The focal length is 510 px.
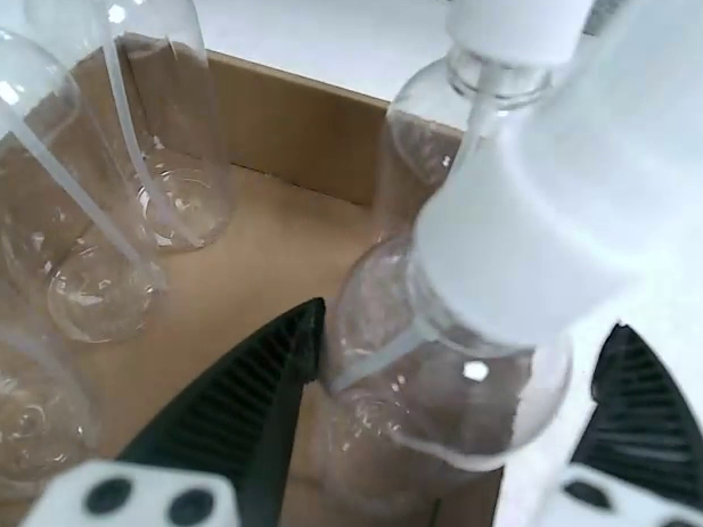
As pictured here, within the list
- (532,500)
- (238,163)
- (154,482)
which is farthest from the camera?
(238,163)

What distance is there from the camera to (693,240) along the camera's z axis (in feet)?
0.717

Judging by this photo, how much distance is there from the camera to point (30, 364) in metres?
0.170

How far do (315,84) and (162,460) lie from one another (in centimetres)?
12.7

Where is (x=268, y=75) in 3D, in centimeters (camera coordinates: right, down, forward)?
(-2.8, -6.3, 17.2)

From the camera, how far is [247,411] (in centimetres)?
9.5

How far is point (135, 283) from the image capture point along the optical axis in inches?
7.37

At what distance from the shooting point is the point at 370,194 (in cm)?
20.7

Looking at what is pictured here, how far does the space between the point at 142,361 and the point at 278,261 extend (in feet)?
0.195

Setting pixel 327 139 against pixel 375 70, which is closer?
pixel 327 139

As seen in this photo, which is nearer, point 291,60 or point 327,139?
point 327,139

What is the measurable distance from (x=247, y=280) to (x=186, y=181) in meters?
0.043

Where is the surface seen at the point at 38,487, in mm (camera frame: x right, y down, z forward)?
(-91, 65, 151)

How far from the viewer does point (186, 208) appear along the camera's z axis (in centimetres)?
19.6

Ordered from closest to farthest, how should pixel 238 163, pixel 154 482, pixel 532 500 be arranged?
pixel 154 482 < pixel 532 500 < pixel 238 163

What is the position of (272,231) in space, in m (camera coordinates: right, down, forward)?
(-0.032, -0.013, 0.208)

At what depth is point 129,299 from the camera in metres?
0.184

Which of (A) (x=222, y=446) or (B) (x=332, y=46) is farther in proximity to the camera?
(B) (x=332, y=46)

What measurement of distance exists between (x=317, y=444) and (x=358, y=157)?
0.332ft

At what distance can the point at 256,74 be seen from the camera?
0.567 ft

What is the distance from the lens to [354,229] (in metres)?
0.210

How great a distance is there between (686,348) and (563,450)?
67 millimetres

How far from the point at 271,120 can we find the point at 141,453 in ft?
0.438
